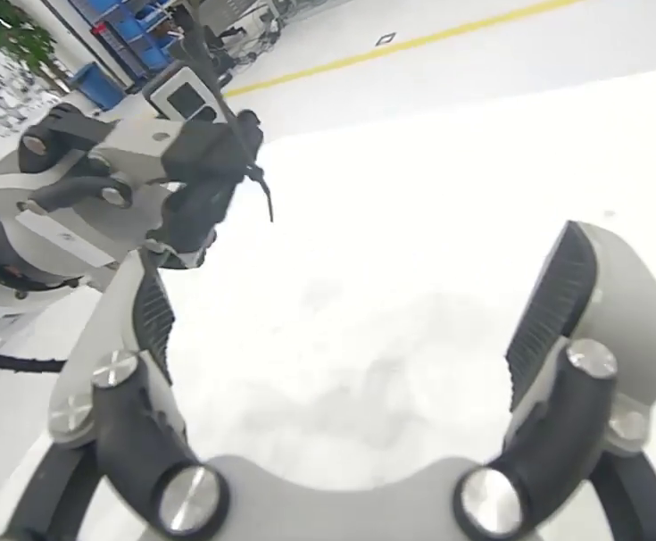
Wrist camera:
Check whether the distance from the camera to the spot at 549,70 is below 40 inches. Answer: no
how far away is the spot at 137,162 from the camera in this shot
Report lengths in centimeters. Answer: roughly 14.4 centimeters
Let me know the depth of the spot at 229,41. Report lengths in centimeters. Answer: roughly 401.2 centimeters
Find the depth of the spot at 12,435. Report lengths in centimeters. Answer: roughly 182.3 centimeters
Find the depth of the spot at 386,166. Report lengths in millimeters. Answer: roughly 473 millimeters
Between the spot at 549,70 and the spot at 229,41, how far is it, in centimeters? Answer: roughly 359.5 centimeters
